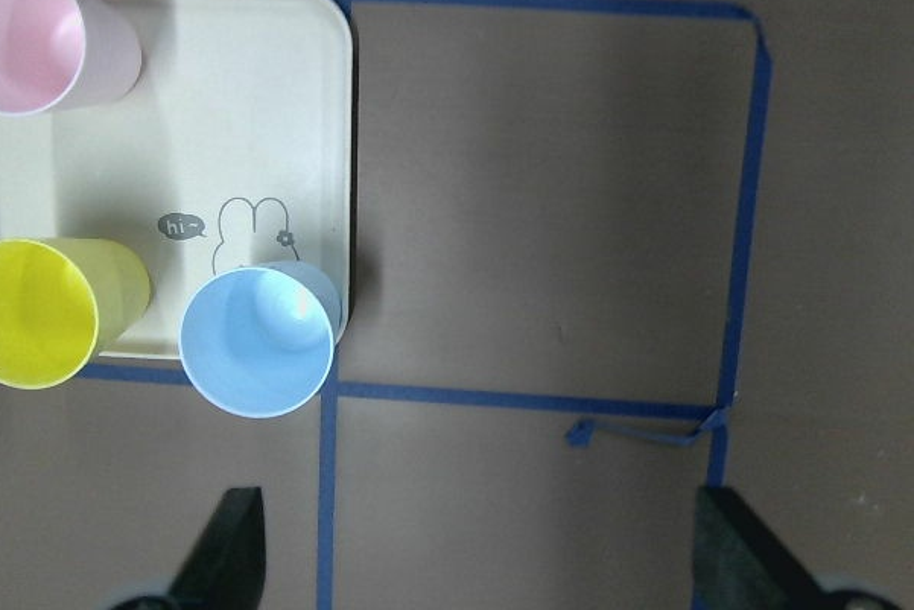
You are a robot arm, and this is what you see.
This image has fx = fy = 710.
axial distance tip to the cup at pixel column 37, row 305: 9.4 in.
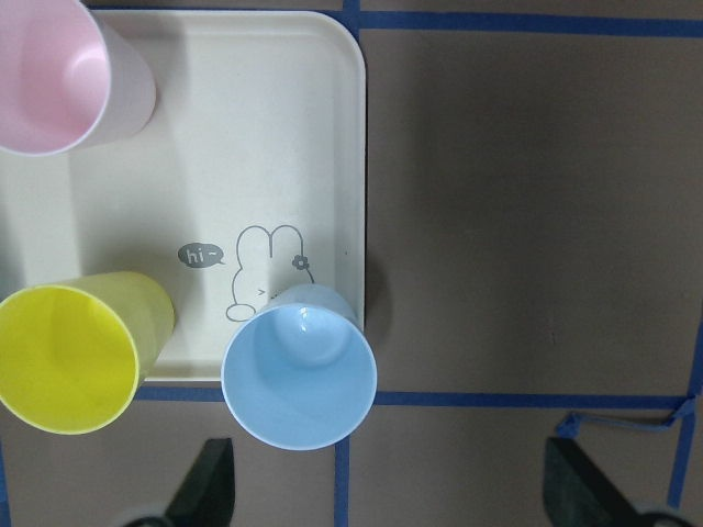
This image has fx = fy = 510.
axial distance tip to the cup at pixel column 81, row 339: 5.7 in.
